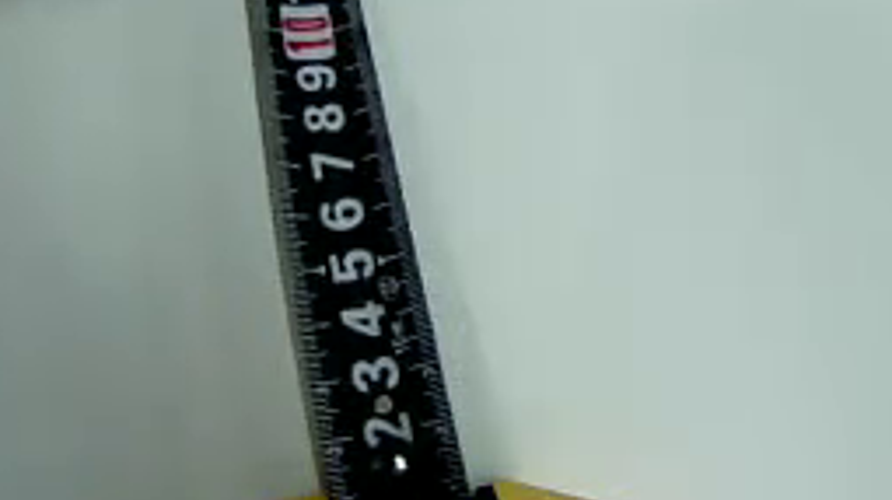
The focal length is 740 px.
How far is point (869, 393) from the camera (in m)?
0.124
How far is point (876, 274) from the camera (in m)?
0.132
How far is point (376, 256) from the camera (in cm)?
12.3
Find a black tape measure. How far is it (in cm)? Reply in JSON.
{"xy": [390, 459], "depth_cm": 11.0}
